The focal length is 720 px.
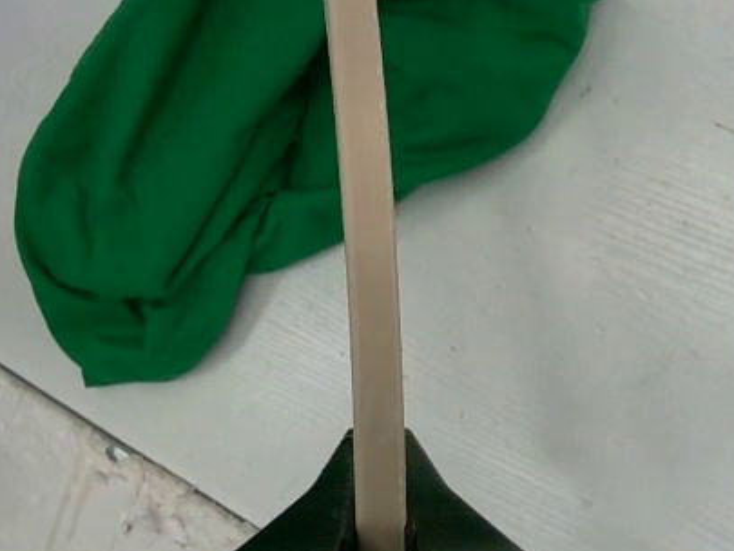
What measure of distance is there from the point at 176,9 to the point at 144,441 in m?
0.225

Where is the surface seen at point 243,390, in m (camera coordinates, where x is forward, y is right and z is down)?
(0.379, -0.066, 0.062)

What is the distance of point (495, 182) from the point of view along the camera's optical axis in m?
0.342

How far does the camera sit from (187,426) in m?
0.389

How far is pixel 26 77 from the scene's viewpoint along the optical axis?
0.443 metres

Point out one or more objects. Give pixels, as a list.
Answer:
- pale wooden hanger (361, 169)

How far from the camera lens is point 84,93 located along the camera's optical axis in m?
0.367

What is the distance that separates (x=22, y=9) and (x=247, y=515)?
328 millimetres

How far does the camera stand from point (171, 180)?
356mm

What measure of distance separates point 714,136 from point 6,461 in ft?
1.379

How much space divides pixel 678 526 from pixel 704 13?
226 millimetres

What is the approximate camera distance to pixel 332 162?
1.128 ft

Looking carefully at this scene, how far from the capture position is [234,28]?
0.335 meters

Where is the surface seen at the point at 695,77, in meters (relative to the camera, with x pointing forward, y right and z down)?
(0.315, 0.144, -0.087)

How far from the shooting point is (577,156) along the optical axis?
0.330 meters

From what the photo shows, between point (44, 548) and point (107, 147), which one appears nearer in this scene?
point (107, 147)

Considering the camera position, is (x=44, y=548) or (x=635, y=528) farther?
(x=44, y=548)

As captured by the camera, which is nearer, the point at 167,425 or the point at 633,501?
the point at 633,501
